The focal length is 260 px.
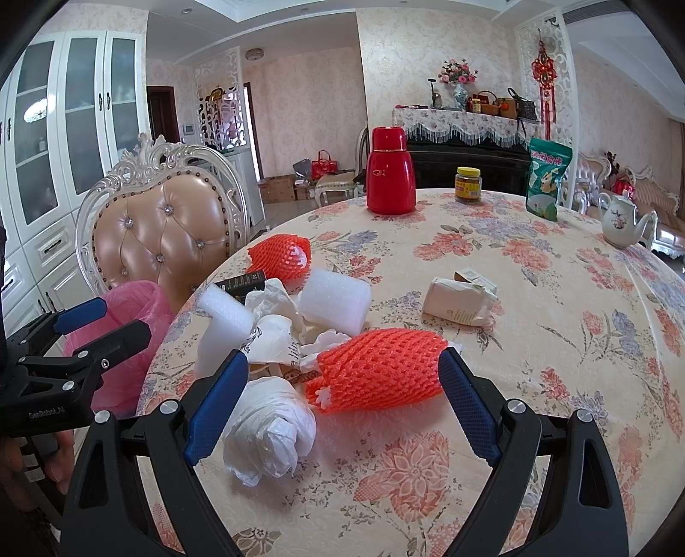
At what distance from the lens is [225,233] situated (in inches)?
25.59

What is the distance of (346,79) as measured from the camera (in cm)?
305.7

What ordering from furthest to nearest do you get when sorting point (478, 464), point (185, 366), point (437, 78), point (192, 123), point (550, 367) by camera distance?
1. point (192, 123)
2. point (437, 78)
3. point (185, 366)
4. point (550, 367)
5. point (478, 464)

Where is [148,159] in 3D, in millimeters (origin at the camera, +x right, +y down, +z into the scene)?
(-535, -339, 516)

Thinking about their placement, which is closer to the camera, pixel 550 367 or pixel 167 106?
pixel 550 367

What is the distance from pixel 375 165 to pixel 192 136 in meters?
3.31

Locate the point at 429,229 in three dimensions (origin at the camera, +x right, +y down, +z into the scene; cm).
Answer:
(19.6, -12.5, 57.9)

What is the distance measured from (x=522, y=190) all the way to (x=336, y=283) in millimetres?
2743

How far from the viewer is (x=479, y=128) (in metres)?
1.91

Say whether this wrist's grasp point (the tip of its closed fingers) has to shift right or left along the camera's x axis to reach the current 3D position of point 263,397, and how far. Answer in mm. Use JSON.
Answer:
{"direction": "left", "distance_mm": 61}

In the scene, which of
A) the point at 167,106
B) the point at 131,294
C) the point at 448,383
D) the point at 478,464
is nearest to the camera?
the point at 448,383

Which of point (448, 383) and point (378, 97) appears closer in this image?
point (448, 383)

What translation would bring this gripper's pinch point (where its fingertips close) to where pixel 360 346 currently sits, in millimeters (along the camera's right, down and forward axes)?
(12, 15, 84)

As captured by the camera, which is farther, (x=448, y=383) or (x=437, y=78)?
(x=437, y=78)

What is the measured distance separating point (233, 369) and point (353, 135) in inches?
161.71

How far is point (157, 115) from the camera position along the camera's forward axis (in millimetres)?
2103

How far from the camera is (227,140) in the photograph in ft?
9.32

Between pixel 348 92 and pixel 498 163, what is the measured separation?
98.95 inches

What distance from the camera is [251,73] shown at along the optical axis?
308.3 centimetres

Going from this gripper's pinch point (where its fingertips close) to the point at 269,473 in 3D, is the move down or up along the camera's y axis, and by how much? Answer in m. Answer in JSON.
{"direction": "down", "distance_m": 0.103}

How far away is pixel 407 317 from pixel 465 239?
29.1 cm

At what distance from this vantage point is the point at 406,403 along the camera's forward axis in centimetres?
20.6

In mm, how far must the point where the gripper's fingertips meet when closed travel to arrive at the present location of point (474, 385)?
66

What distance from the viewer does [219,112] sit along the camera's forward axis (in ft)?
8.51

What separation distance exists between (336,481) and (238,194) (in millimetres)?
660

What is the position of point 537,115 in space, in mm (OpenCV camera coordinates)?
(1937, -1681, 1698)

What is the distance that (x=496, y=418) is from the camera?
6.4 cm
